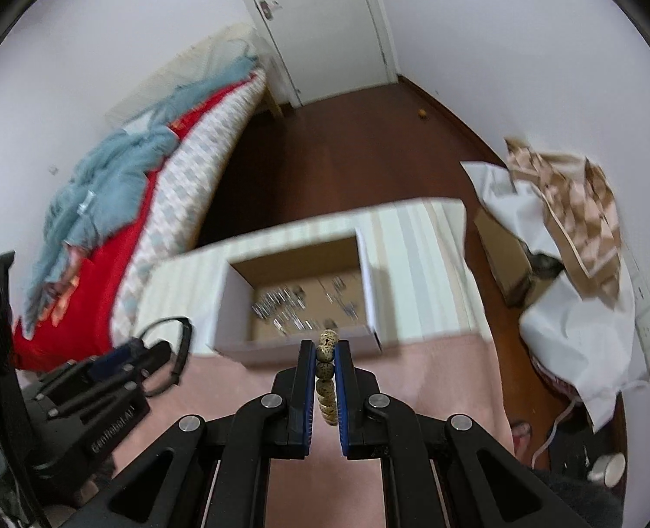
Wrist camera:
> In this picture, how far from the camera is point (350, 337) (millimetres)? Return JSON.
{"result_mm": 238}
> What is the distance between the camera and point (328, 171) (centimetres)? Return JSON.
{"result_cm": 128.2}
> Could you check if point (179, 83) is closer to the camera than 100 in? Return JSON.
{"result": true}
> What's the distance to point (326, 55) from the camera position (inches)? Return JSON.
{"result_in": 65.1}
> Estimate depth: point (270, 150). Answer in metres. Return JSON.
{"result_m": 1.616}
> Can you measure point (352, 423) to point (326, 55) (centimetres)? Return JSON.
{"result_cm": 233.8}
